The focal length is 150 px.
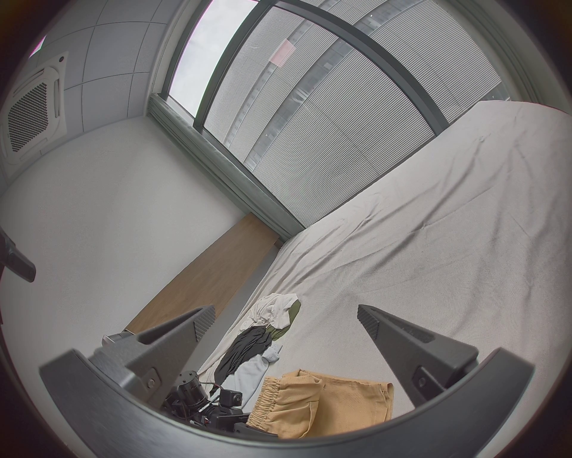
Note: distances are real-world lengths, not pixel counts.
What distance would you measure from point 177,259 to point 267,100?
1411 millimetres

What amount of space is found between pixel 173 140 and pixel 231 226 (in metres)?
1.249

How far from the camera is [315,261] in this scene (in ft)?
2.416

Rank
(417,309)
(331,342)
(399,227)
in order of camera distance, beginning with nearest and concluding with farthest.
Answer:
(417,309) < (331,342) < (399,227)

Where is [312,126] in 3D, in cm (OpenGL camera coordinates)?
(20.2, 76.1, -101.2)

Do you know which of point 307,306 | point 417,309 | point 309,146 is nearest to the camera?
point 417,309

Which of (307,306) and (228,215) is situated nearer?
(307,306)

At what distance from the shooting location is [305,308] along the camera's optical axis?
1.691ft

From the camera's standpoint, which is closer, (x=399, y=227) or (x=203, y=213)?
(x=399, y=227)

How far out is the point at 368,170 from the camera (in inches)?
39.60

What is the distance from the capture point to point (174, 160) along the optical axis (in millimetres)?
1332

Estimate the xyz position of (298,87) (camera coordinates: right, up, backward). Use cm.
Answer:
(9.4, 103.0, -87.6)

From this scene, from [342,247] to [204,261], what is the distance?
0.948 m

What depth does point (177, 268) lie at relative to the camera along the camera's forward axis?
0.961 meters

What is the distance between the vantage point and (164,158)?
1.263 m

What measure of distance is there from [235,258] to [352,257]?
0.939m

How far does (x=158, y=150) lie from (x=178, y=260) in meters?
1.239

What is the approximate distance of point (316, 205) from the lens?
1337mm

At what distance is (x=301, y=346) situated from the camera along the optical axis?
0.379m

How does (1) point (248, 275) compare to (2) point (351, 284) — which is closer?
(2) point (351, 284)

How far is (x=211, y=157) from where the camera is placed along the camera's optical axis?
4.270 ft

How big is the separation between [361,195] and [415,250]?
0.700 m

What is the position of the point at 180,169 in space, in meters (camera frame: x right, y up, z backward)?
(-1.076, 0.617, -1.335)
